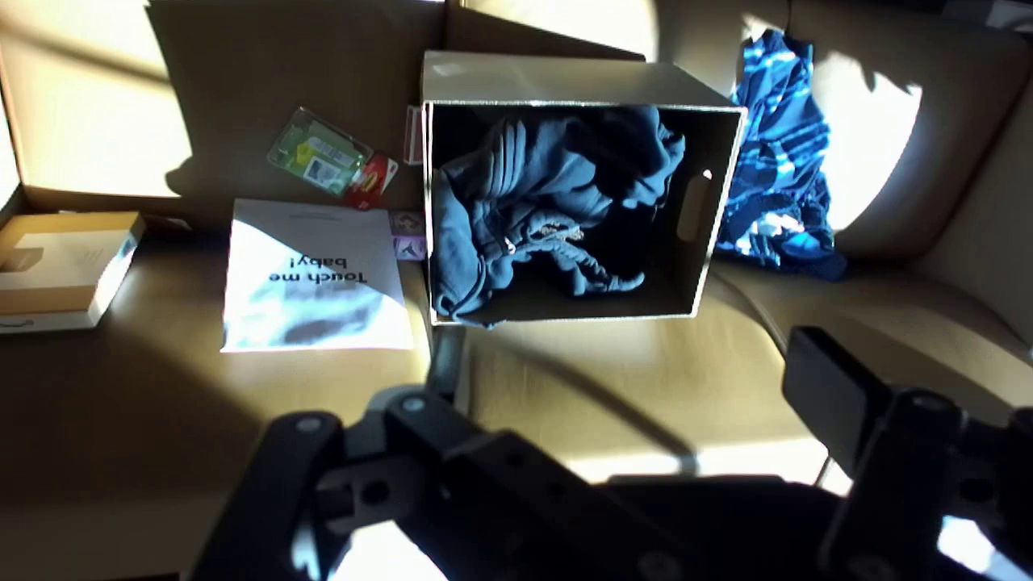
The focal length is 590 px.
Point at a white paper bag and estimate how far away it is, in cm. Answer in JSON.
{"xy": [318, 266], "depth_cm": 85.3}
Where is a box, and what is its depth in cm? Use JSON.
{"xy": [533, 81], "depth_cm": 74.5}
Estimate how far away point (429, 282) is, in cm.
78.9
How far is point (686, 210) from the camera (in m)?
0.850
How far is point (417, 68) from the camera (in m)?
0.880
